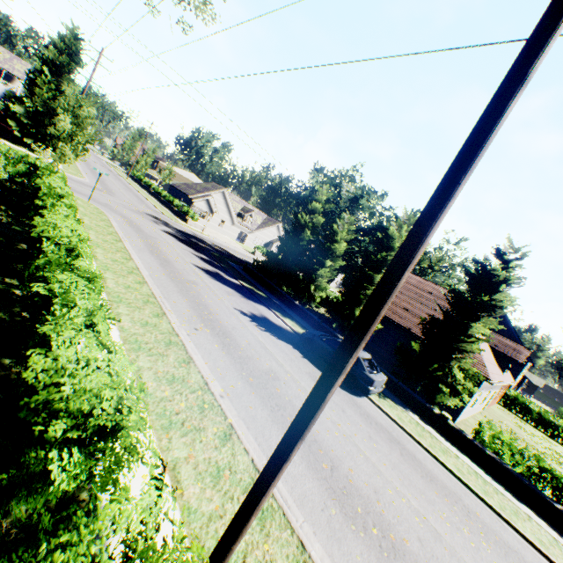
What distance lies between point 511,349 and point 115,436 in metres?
31.8

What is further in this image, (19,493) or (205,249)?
(205,249)

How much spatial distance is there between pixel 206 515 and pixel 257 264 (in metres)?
23.6

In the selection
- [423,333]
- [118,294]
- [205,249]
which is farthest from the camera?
[205,249]

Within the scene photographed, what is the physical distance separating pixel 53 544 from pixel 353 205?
28285mm

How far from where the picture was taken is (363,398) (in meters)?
13.4

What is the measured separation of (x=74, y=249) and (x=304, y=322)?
51.4ft

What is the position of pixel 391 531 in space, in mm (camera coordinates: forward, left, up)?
(6480, -2542, -5762)

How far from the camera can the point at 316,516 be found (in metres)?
5.80

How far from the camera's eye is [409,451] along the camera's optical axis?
1070 centimetres

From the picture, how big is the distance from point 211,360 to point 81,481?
18.1 ft

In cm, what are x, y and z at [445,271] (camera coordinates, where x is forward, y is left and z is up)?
(4909, -2861, 176)

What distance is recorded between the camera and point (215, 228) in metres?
52.9

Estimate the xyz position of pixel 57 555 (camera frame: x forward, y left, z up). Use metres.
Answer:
(2.11, 1.68, -2.05)

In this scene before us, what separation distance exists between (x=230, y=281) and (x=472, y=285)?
15.5m

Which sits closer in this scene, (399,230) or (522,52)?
(522,52)

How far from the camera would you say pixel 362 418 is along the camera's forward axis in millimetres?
11258

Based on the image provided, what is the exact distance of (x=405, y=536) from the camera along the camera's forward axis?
6582mm

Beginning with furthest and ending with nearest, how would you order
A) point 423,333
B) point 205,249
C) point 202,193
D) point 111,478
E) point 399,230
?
point 202,193 → point 205,249 → point 399,230 → point 423,333 → point 111,478

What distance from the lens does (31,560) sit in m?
2.28

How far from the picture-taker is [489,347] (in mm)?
26016

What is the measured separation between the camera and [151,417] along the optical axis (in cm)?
580

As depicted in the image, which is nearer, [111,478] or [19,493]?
[19,493]
